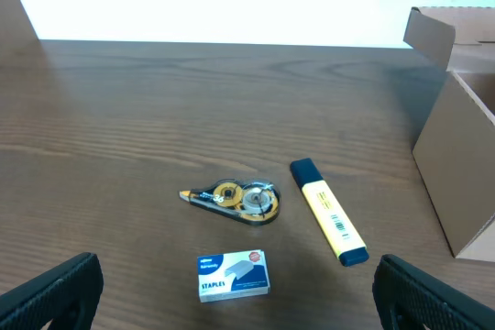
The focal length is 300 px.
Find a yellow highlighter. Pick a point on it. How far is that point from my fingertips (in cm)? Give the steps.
Where the fingertips would meet: at (232, 271), depth ≈ 9.5 cm
Yellow highlighter: at (344, 237), depth ≈ 24.3 cm
Forward = object depth − fingertip depth = 24.3 − 9.5 = 14.8 cm
Right of the fingertips ≈ 9.0 cm
Down from the fingertips ≈ 2.5 cm
Straight-line distance = √(forward² + right² + down²) = √(14.8² + 9.0² + 2.5²) = 17.5 cm
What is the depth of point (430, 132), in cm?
29.7
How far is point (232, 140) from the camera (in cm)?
36.3
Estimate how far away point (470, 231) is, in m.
0.223
